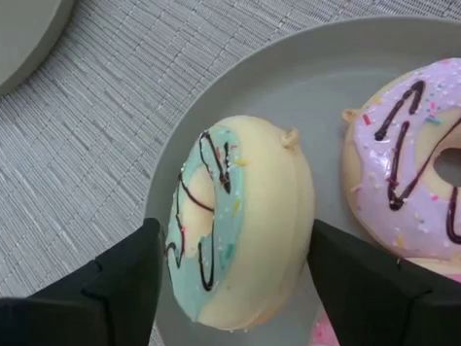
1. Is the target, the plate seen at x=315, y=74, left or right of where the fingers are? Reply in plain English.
My answer: right.
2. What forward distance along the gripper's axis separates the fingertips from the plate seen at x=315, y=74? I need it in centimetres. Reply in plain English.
I'd say 7.0 centimeters.
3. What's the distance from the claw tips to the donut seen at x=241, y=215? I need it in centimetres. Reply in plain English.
Around 2.3 centimeters to the donut seen at x=241, y=215.
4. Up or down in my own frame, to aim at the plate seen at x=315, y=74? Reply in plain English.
Head up to aim at the plate seen at x=315, y=74.
